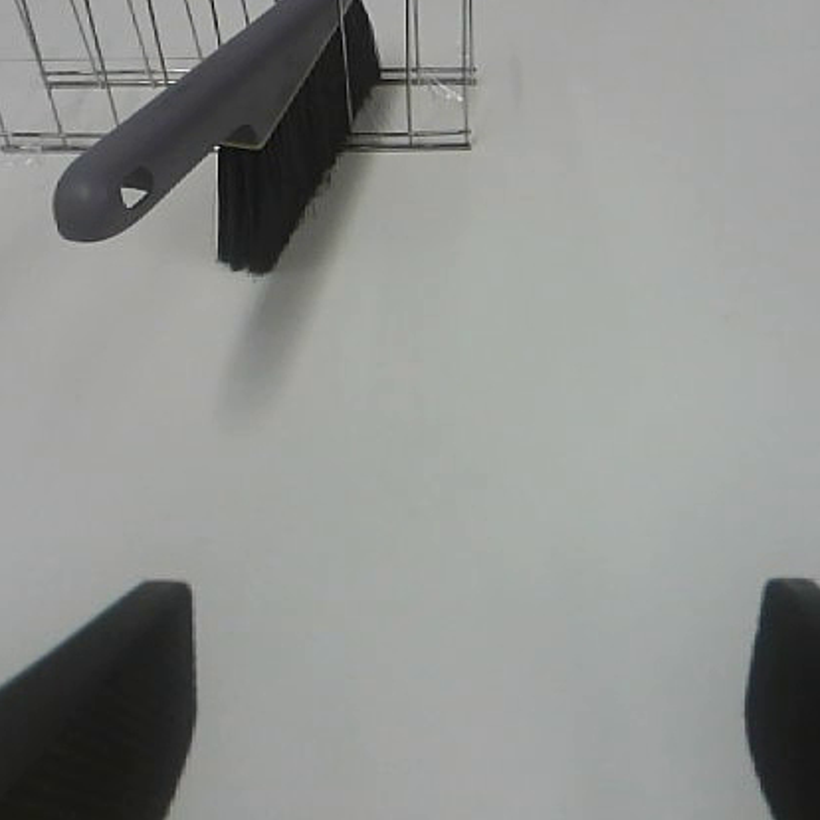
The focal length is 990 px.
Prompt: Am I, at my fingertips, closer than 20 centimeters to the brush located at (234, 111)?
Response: no

